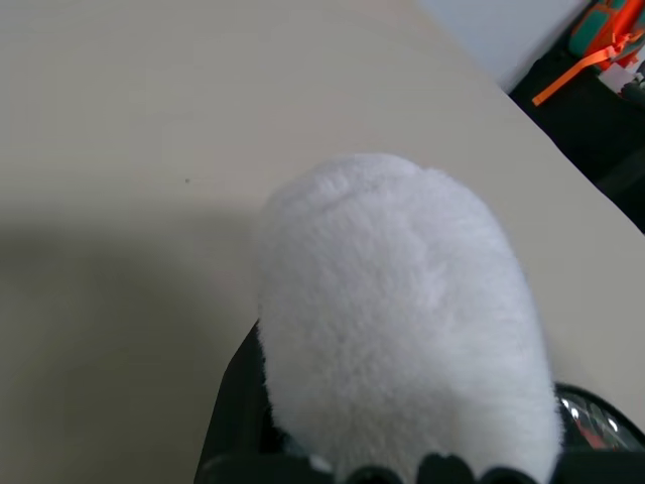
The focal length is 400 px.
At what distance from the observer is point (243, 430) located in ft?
0.218

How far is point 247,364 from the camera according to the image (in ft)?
0.256

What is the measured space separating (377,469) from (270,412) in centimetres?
2.2

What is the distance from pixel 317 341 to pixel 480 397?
0.090 feet

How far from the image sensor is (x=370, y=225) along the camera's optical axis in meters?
0.072

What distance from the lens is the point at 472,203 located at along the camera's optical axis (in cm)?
7.5

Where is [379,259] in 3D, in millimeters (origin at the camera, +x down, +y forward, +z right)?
(3, 70, 11)

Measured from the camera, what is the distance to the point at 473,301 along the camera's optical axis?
0.225ft

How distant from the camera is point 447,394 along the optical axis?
0.203ft

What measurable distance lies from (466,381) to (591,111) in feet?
3.557

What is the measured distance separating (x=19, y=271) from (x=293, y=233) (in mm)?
90

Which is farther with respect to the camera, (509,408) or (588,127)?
(588,127)

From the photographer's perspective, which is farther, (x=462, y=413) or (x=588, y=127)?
(x=588, y=127)

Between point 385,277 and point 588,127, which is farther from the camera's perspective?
point 588,127

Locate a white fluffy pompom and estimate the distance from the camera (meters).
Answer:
[403,312], 0.067 meters

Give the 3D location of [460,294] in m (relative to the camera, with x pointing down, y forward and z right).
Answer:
(0.009, 0.069, 0.024)

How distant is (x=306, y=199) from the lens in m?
0.076

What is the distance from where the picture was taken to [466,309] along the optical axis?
2.67 inches
